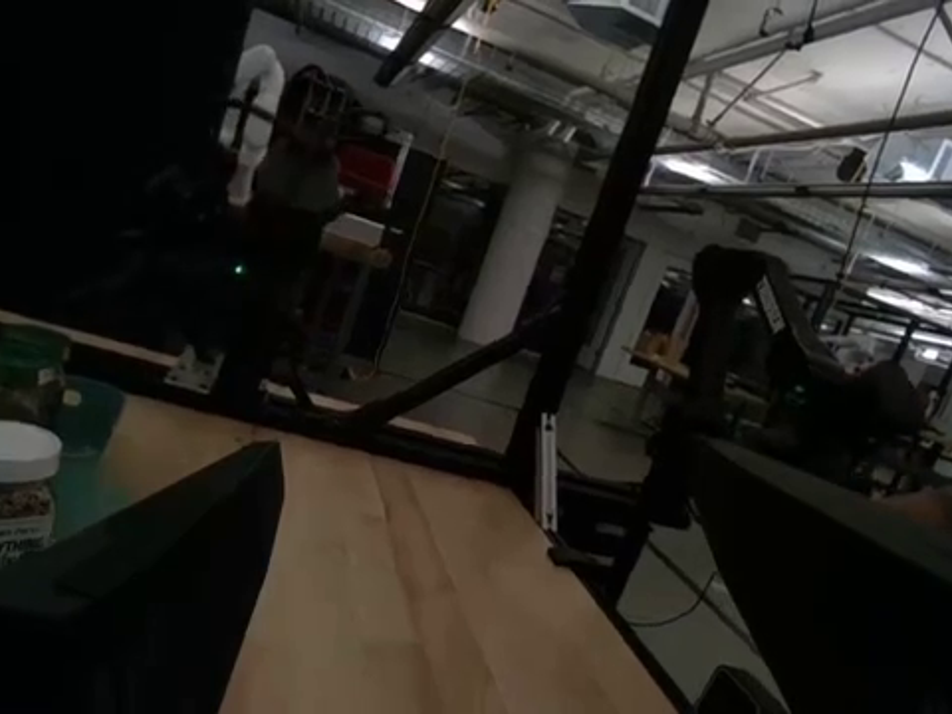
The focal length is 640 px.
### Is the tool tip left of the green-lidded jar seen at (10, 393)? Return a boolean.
false

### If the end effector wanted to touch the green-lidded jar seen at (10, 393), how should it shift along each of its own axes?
left by 28.8 centimeters, down by 10.5 centimeters, forward by 28.5 centimeters

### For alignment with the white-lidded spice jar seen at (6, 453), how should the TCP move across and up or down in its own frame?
left by 21.0 centimeters, down by 8.5 centimeters

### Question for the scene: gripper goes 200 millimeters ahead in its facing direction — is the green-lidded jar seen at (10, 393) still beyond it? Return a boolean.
true

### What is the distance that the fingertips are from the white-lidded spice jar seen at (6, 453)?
~28.1 centimeters

